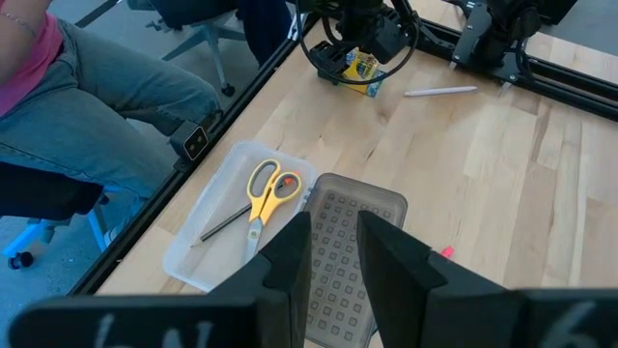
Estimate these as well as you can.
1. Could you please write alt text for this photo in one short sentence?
A black gripper above a wooden table with yellow-handled scissors in a clear container beside a grey dotted tray.
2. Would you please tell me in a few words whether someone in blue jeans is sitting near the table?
Yes, at the left.
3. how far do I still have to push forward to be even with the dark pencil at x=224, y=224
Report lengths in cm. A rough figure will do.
30
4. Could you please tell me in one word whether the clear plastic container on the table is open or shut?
Open
